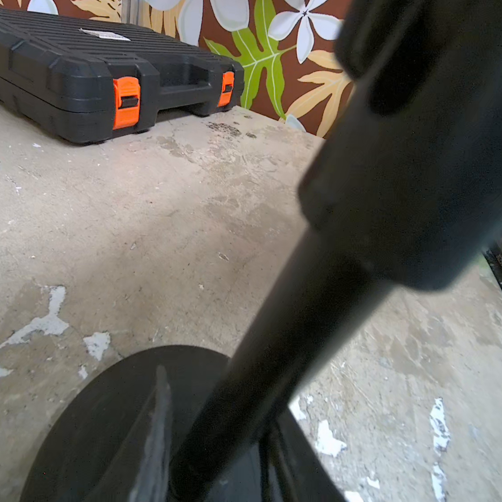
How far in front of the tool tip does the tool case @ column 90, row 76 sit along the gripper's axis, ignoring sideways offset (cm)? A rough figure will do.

26 cm from the fingertips.

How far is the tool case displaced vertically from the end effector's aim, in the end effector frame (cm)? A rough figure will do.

That's 8 cm up, gripper frame.

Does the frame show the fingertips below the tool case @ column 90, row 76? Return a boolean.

True.

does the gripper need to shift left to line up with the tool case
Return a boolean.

true

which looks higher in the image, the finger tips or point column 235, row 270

In the image, point column 235, row 270 appears higher than the finger tips.

